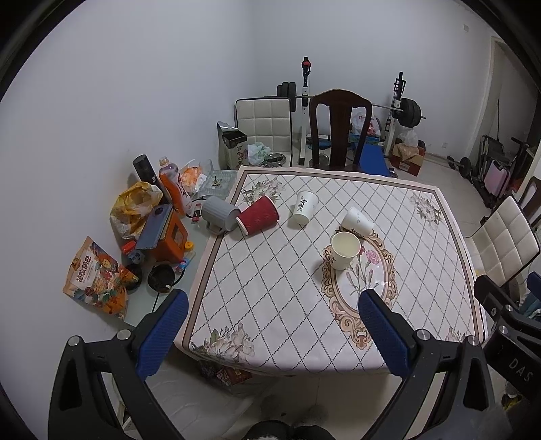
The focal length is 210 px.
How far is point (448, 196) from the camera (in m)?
1.70
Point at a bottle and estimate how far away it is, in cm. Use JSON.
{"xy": [169, 174], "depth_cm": 56.4}
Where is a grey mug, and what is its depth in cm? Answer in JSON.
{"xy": [220, 214], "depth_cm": 58.4}
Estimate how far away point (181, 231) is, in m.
0.59
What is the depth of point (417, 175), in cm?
191.0
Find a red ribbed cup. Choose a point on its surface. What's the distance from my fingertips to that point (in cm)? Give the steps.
Where the fingertips would meet: at (271, 283), depth ≈ 13.1 cm
Red ribbed cup: at (262, 214), depth ≈ 58.4 cm
Ahead = object depth − fingertip depth = 58.4 − 13.1 = 45.3 cm
Right of the fingertips ≈ -2.6 cm
Down from the fingertips ≈ -7.5 cm
Distance = √(ahead² + right² + down²) = √(45.3² + (-2.6)² + (-7.5)²) = 46.0 cm
